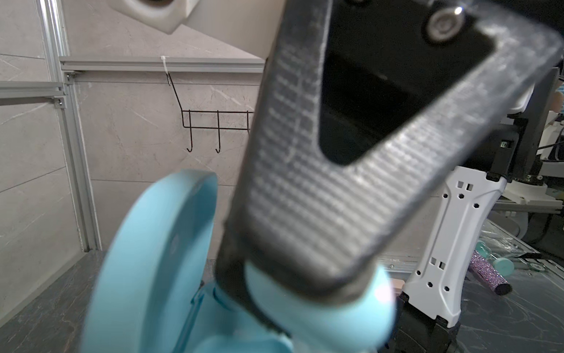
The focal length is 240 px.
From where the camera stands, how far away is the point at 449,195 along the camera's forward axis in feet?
1.152

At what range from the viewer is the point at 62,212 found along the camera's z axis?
60.0 centimetres

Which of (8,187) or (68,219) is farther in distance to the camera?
(68,219)

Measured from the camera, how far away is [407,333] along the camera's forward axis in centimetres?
8.6

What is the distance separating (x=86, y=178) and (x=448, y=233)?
0.829 m

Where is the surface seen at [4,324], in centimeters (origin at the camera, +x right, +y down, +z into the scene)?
(-54.6, 27.2, 45.2)

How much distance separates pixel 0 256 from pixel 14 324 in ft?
0.428

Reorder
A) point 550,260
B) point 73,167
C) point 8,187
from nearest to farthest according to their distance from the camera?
point 8,187 < point 73,167 < point 550,260

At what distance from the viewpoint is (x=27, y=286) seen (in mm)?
523

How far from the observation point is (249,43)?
0.102 m

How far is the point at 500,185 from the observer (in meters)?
0.323

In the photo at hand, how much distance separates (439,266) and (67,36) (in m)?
0.880

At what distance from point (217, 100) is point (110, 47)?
0.947ft

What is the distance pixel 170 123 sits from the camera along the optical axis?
1.987 ft

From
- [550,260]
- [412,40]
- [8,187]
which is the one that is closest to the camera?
[412,40]

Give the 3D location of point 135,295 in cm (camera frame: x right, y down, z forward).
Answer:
(-2.2, 1.7, 3.6)

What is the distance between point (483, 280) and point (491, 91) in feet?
2.599

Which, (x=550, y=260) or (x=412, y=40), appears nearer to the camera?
(x=412, y=40)

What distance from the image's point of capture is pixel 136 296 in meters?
0.036

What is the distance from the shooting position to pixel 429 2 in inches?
2.17

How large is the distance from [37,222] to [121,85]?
14.35 inches

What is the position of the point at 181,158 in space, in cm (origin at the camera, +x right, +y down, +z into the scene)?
(-27.5, -4.8, 63.6)

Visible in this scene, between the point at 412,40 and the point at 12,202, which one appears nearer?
the point at 412,40
